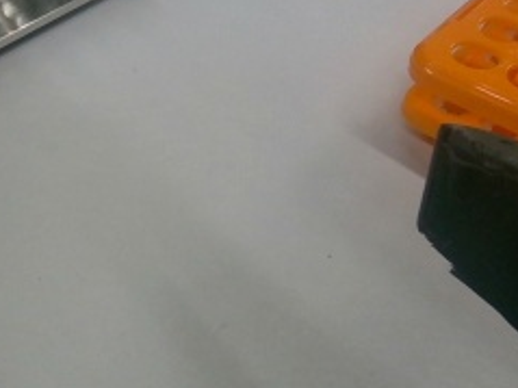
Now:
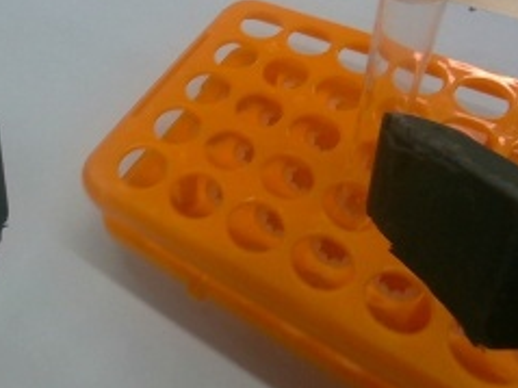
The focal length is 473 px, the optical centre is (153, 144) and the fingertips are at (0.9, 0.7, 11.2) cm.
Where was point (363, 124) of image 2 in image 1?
out of view
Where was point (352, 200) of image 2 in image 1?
out of view
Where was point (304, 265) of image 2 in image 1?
out of view
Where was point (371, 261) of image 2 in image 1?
out of view
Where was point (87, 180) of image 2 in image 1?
[420, 60]
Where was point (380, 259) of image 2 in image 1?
out of view
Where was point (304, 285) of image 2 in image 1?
out of view
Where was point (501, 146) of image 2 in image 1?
out of view
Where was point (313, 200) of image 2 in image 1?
out of view
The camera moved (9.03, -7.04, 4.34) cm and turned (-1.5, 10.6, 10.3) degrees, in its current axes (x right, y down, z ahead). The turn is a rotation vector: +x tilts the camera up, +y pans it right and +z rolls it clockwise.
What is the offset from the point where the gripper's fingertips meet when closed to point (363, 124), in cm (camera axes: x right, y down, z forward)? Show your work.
Same point in image 1: out of view, so can't triangulate
Depth by eye ≈ 16.9 cm
Right of the camera = (x - centre x) · depth / focal length = (363 - 153) · 16.9 / 473 = 7.5 cm
Down from the camera = (y - centre y) · depth / focal length = (124 - 144) · 16.9 / 473 = -0.7 cm
From the fingertips = (right, down, depth) - fingertips = (7.5, -0.7, 16.9) - (0.9, 0.7, 11.2) = (6.6, -1.4, 5.7) cm
Between the fingers? no
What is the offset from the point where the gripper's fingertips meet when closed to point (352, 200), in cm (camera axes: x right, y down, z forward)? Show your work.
Same point in image 1: out of view, so can't triangulate
Depth by eye ≈ 15.3 cm
Right of the camera = (x - centre x) · depth / focal length = (352 - 153) · 15.3 / 473 = 6.4 cm
Down from the camera = (y - centre y) · depth / focal length = (200 - 144) · 15.3 / 473 = 1.8 cm
From the fingertips = (right, down, depth) - fingertips = (6.4, 1.8, 15.3) - (0.9, 0.7, 11.2) = (5.5, 1.1, 4.1) cm
Between the fingers? no
